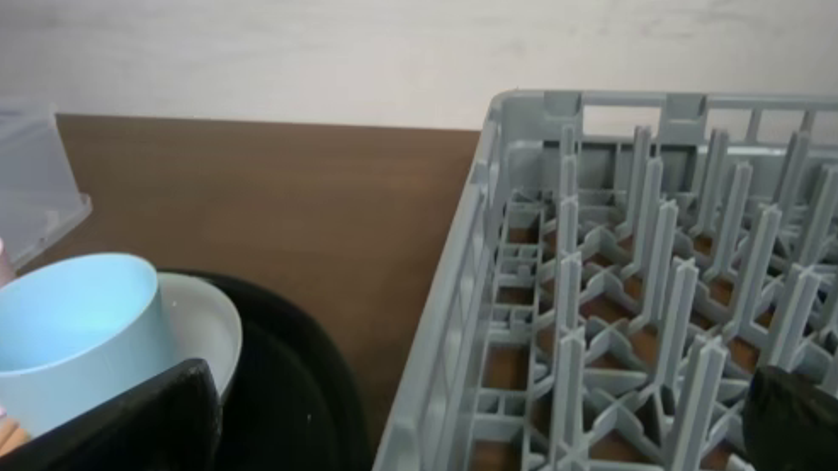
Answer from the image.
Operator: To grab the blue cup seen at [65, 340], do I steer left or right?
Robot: That's left.
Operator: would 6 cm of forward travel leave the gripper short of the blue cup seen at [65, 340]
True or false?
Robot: true
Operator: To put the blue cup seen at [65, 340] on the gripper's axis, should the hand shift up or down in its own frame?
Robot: Move down.
